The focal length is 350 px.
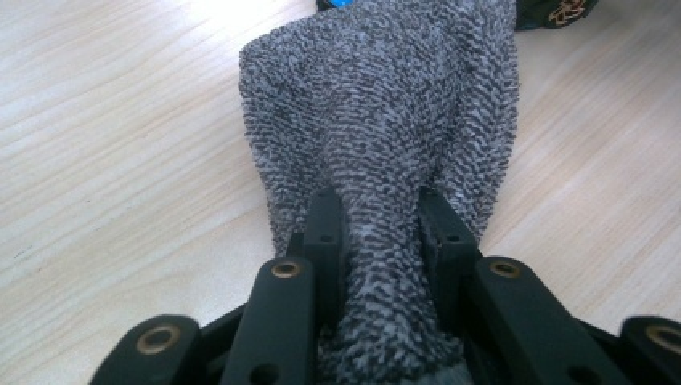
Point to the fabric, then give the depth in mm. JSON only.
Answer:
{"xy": [386, 121], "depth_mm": 91}

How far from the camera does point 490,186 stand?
0.322ft

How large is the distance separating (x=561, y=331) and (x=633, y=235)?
11.7cm

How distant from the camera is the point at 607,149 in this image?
5.96 inches

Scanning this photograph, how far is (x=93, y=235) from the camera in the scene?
13.7 centimetres

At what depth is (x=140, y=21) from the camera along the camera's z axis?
0.606ft

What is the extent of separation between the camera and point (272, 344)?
0.168 ft

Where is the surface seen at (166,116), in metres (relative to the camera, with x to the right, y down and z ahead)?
(-0.080, -0.035, 0.160)

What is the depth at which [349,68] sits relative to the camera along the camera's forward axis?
0.323ft

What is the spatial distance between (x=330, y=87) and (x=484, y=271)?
0.206ft

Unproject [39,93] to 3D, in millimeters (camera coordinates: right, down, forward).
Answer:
(-144, -47, 165)

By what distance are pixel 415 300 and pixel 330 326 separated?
19 millimetres

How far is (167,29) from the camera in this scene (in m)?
0.182

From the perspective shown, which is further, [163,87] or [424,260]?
[163,87]

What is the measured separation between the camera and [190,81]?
168 mm

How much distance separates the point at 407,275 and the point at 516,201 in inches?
3.50

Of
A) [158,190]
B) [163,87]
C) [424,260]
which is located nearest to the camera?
[424,260]

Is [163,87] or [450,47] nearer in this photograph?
[450,47]
